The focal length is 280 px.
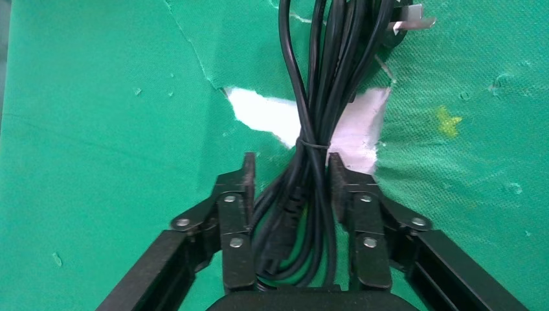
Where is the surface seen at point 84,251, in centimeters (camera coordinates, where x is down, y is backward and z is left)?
(8.7, -26.1, 17.9)

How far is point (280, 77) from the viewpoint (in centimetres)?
18.5

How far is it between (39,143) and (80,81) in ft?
0.272

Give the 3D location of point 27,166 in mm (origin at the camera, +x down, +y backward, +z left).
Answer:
(7, -283, 251)

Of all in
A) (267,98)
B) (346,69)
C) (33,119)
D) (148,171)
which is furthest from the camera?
(33,119)

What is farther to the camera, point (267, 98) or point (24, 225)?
point (24, 225)

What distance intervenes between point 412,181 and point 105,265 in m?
0.264

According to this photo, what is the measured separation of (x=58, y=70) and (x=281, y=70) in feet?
0.709

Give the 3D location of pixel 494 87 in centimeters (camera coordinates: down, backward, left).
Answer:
(-3.8, -14.8, -11.6)

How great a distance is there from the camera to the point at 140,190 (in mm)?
233

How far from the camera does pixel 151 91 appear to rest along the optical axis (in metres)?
0.220

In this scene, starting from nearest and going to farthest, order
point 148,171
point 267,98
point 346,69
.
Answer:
point 346,69, point 267,98, point 148,171

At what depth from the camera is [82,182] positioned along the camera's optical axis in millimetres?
254

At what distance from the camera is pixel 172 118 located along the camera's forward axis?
0.708 feet

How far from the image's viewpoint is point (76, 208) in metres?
0.260

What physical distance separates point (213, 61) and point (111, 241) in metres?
0.183

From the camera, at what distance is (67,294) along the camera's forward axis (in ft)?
0.902

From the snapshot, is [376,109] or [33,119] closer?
[376,109]

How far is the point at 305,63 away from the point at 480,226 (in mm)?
138

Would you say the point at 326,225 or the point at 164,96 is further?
the point at 164,96

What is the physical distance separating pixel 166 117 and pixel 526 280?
0.249m

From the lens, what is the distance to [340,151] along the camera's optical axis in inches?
6.94

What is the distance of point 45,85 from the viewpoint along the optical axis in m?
0.264
